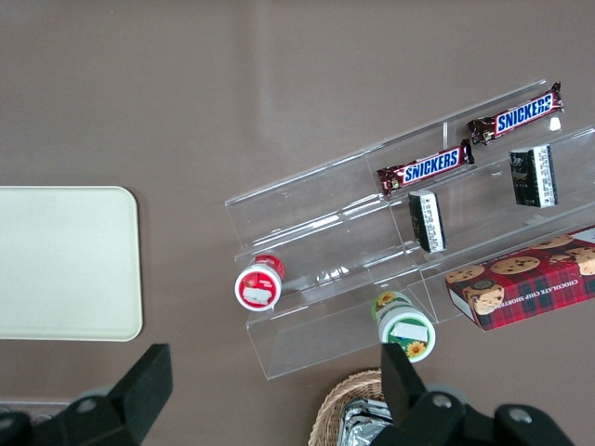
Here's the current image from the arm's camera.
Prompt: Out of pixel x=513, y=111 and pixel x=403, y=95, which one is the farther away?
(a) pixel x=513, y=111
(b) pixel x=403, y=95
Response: b

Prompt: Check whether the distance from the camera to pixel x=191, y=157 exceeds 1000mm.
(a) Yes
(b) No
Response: b

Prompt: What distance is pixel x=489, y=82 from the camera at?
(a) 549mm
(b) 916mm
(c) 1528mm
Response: a

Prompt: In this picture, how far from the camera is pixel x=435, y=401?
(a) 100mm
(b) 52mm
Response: a

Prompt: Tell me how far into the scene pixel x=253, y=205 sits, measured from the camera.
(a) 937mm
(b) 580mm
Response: b

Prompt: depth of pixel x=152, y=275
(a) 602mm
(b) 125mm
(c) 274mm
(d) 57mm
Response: a

